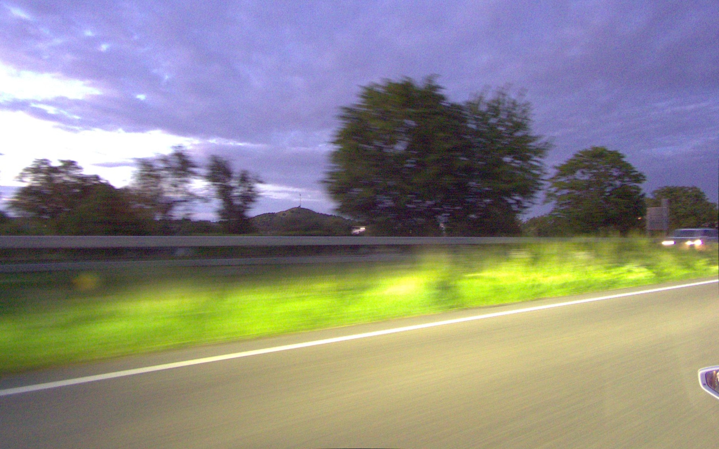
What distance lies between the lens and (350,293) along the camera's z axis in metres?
6.58

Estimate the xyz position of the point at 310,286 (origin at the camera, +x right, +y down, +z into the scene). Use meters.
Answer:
(-0.87, 0.95, 6.20)

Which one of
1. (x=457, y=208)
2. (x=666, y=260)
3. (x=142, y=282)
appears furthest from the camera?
(x=457, y=208)

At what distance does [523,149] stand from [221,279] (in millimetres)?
22883

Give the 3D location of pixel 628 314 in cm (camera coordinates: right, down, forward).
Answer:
(462, 147, 640)

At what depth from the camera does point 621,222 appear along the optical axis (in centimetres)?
4137

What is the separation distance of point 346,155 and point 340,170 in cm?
426

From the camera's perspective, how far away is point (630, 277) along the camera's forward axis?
9.97 m

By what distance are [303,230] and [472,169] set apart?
52.0 feet

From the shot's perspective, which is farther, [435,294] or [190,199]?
[190,199]

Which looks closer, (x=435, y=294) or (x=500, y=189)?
(x=435, y=294)

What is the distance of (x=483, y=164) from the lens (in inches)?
968

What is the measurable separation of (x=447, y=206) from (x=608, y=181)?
83.3ft

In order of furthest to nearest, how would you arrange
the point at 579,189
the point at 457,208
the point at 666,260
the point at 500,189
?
1. the point at 579,189
2. the point at 457,208
3. the point at 500,189
4. the point at 666,260

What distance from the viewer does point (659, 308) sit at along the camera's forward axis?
6959 mm

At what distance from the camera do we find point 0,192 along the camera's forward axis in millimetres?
47789

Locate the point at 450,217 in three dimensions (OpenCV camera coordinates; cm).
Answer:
(760, -84, 3181)

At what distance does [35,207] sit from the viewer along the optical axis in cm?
5403

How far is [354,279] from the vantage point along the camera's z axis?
24.7 ft

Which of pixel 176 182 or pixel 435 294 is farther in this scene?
pixel 176 182

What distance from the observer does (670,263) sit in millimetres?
12138

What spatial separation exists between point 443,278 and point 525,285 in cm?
171

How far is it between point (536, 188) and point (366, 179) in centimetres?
1222
